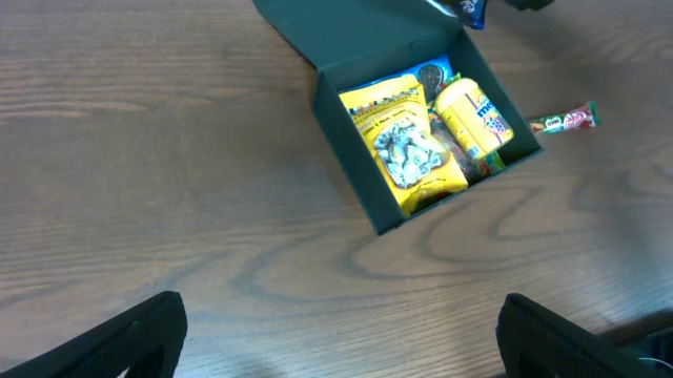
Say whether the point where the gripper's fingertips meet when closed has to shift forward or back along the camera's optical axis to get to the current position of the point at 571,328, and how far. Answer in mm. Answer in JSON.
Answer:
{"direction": "back", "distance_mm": 24}

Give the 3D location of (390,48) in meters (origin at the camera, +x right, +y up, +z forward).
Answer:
(0.060, 0.164, 0.397)

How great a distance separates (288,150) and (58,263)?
0.845 feet

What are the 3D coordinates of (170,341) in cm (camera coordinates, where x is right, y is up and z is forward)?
(-4.4, -4.0, 8.9)

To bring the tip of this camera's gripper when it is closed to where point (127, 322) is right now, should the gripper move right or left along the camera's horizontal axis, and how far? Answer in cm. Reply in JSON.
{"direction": "left", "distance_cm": 4.4}

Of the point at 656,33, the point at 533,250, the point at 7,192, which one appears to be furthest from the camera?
the point at 656,33

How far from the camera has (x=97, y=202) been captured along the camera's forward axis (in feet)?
1.16

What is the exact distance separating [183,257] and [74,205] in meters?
0.12

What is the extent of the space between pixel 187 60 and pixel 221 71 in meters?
0.04

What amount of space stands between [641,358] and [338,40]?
535 mm

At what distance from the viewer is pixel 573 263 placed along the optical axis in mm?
437

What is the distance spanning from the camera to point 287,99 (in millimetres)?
427

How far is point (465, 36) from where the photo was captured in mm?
413

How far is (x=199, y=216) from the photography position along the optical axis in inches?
14.49

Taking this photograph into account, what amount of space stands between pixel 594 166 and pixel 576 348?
53.7 cm

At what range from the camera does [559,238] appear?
0.44 m

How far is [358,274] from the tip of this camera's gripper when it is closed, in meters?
0.29

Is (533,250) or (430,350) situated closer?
(430,350)

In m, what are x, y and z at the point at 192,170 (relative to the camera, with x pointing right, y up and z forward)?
(-0.163, 0.021, 0.380)

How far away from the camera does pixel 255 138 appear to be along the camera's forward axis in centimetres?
40.5

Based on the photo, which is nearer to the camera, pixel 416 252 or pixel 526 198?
pixel 416 252

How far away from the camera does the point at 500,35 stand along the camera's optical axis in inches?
20.76

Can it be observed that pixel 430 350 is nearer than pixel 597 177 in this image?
Yes

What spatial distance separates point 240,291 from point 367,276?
0.14 meters

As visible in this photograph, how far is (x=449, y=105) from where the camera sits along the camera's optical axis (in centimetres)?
40.3

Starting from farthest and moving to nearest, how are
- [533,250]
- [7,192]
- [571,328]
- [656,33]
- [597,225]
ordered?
[656,33], [597,225], [533,250], [7,192], [571,328]

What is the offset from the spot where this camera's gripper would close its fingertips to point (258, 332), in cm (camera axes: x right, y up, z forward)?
(-8.1, -11.2, 25.2)
